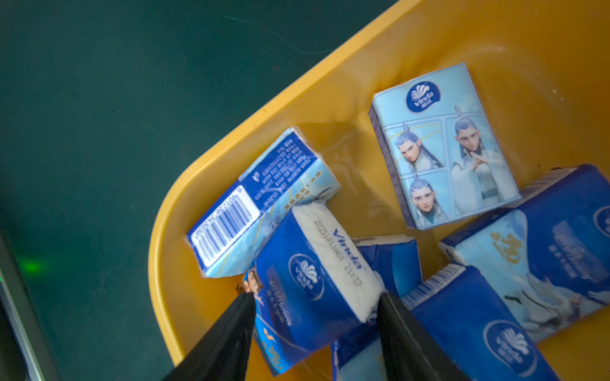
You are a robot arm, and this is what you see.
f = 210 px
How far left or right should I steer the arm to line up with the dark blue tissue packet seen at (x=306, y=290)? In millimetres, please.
Left 1 mm

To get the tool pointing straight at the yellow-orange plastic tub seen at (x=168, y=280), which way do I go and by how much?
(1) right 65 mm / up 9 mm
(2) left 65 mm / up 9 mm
2

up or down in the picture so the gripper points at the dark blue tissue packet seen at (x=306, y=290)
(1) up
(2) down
1

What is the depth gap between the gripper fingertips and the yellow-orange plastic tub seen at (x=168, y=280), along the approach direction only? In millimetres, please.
7 mm

